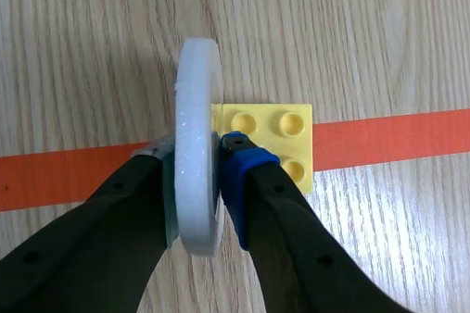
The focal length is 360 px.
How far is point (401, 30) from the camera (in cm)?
16.5
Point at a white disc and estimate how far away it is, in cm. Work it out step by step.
Pixel: (197, 88)
Edges: (197, 39), (199, 254)
Apparent size = sqrt((199 - 197)**2 + (254 - 39)**2) = 215 px
Physical size ~ 5.2 cm
Depth = focal length * physical size / apparent size = 360 * 5.2 / 215 = 8.7 cm
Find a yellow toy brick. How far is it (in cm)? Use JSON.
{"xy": [280, 127], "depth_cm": 13.0}
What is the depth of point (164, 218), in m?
0.100
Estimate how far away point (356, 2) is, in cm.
16.2
